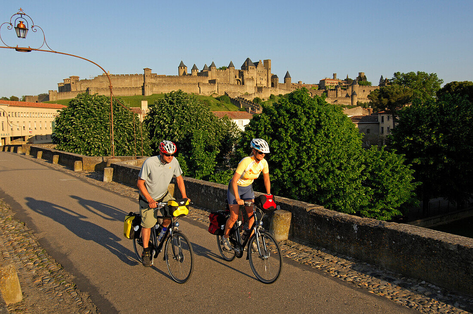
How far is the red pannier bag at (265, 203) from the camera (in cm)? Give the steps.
Edges: (254, 203), (275, 203)
Physical span ~ 30.7 cm
Span in pixels = 275 - 254 = 21 px
Focal length ~ 360 px
Depth = focal length * physical span / span in pixels = 360 * 30.7 / 21 = 526.3 cm
